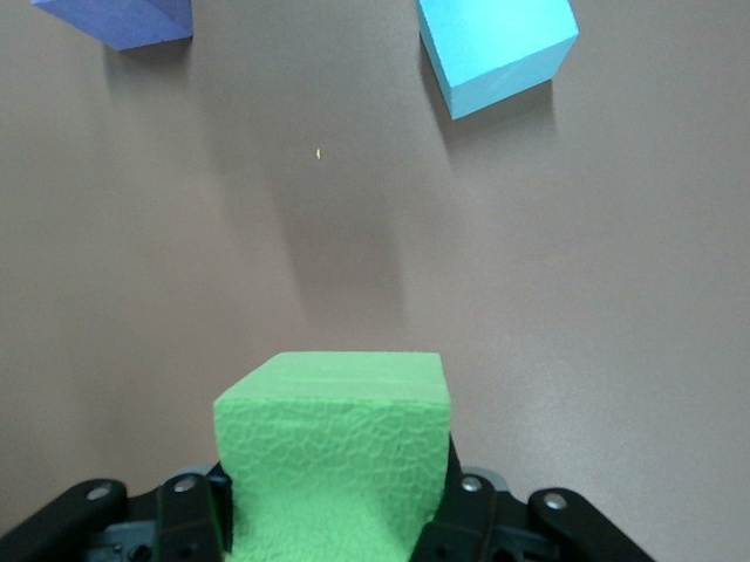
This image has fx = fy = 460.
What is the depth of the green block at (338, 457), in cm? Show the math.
True size ≈ 6.1 cm
Edges: (219, 457), (447, 457)
Size in pixels = 447 - 219 = 228 px
Depth = focal length × true size / size in pixels = 460 × 6.1 / 228 = 12.3 cm
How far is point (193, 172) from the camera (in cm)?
30.4
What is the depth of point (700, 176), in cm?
25.2
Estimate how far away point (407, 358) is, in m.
0.160
